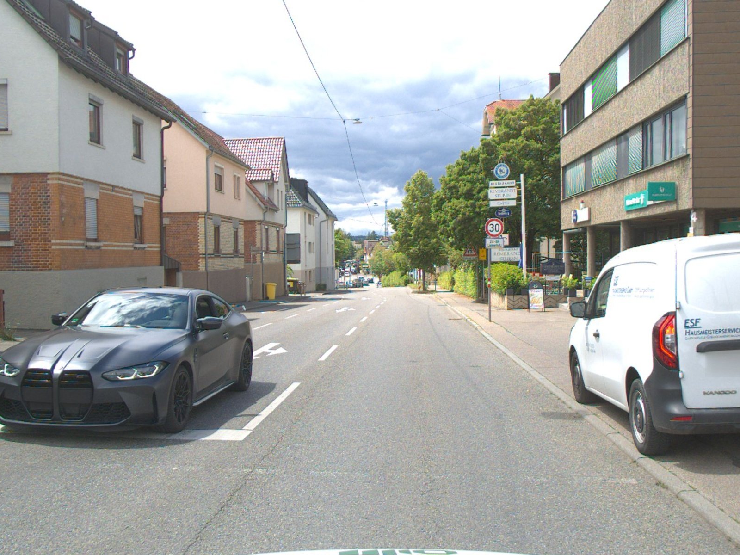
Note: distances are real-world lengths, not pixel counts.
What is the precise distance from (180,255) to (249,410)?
93.5 feet

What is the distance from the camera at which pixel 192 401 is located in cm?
785

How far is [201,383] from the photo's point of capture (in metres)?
8.36

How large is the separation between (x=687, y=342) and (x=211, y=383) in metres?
5.25

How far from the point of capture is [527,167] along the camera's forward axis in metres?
39.6

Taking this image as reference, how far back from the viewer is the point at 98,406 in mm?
6918

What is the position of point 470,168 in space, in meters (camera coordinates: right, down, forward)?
(5.58, -5.78, 41.51)

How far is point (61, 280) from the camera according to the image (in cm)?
2122

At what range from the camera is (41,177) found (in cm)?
2116

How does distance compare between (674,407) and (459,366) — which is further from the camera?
(459,366)

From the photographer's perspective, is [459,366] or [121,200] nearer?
[459,366]

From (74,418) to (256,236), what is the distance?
43222mm

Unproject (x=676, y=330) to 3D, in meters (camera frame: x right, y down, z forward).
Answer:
(2.43, 0.40, 5.95)

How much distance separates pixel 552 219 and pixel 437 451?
34.6m

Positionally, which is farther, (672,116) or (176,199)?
(176,199)

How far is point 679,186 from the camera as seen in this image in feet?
70.2

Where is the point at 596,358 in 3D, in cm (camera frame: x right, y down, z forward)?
(253, 86, 837)

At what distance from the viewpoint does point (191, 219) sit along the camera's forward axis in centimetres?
3629

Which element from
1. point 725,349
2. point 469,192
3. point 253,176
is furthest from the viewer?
point 253,176

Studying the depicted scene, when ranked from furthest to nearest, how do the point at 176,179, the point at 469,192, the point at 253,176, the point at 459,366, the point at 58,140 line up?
the point at 253,176
the point at 469,192
the point at 176,179
the point at 58,140
the point at 459,366

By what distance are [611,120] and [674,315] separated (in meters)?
24.2

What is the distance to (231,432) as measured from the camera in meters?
7.76

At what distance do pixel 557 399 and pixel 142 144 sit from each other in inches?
866
